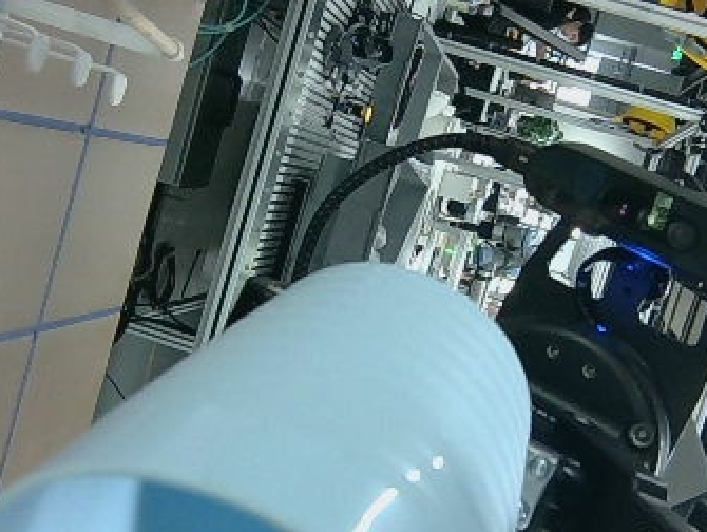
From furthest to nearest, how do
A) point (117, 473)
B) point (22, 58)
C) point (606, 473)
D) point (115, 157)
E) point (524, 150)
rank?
point (115, 157) > point (22, 58) > point (524, 150) > point (606, 473) > point (117, 473)

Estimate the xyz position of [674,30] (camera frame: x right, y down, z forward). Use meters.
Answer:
(0.606, -0.445, 1.824)

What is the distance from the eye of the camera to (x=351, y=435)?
0.439 feet

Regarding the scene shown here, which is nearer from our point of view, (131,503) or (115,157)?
(131,503)

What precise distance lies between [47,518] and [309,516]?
5.4 centimetres

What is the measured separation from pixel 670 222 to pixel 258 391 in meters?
0.197

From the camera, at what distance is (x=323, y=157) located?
88.35 inches

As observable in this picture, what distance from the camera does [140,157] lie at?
4.196ft

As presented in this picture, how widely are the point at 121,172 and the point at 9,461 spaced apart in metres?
0.372

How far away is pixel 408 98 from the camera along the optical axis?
2638mm

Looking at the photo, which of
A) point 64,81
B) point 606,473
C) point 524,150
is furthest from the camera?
point 64,81

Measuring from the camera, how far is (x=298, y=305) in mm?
177

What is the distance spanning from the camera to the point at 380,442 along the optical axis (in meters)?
0.135

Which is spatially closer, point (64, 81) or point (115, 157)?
point (64, 81)

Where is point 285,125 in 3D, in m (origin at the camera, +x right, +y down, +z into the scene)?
(-0.133, -0.278, 1.943)

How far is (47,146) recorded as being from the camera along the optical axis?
104.7 cm

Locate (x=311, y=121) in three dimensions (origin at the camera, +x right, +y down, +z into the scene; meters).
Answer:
(-0.089, -0.308, 2.090)

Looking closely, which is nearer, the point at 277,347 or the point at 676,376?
the point at 277,347

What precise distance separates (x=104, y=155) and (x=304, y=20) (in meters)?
0.824

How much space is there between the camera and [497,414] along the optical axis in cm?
17.0

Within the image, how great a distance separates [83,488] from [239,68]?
2181mm

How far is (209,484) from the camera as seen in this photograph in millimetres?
120

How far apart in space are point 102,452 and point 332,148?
217.8 centimetres
